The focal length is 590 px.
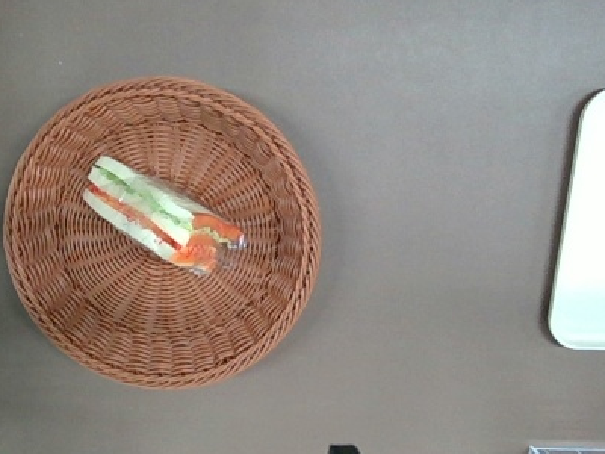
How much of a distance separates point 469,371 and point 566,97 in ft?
0.96

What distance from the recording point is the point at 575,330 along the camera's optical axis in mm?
644

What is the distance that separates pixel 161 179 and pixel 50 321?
0.572 feet

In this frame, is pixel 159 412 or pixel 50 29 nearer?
pixel 50 29

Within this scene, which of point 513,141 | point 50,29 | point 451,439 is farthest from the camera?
point 451,439

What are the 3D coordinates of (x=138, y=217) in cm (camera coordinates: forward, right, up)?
(48.2, -13.8, 0.8)

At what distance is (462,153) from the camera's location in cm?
59.9

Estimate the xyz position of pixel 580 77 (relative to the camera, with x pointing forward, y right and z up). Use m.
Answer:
(0.596, 0.262, 0.141)

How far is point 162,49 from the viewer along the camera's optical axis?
1.812 feet

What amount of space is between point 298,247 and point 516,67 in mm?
269

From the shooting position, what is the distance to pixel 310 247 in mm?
548

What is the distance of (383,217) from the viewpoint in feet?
1.98

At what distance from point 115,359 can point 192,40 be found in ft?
1.04

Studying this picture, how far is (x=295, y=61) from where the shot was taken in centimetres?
56.7

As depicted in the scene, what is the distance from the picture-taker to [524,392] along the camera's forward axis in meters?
0.66

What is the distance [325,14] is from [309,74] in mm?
56

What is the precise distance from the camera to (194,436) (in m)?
0.63

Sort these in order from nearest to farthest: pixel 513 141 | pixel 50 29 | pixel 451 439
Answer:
pixel 50 29, pixel 513 141, pixel 451 439

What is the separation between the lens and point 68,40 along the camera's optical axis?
0.54m

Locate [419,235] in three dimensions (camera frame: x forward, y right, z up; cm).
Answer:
(61.1, 11.7, -0.9)

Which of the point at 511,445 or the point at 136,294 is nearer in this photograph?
the point at 136,294

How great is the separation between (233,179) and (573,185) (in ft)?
1.10

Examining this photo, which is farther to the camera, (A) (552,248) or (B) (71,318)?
(A) (552,248)
